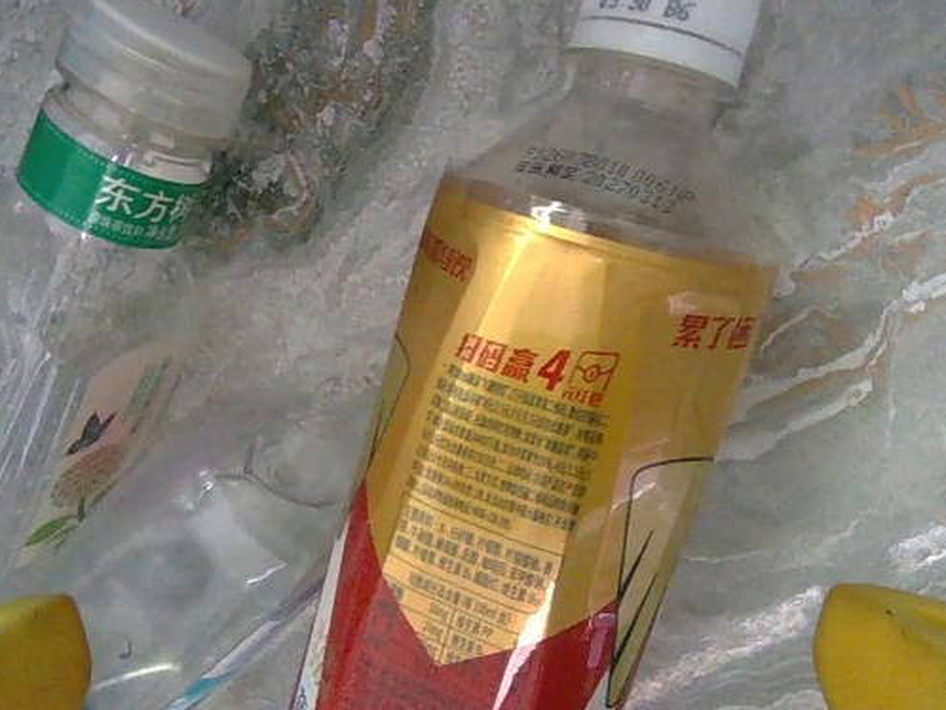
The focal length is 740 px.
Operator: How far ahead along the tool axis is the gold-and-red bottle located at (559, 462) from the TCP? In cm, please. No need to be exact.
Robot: 3 cm
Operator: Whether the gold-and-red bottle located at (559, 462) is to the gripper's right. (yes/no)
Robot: yes
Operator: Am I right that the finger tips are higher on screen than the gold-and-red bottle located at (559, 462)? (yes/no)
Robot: no
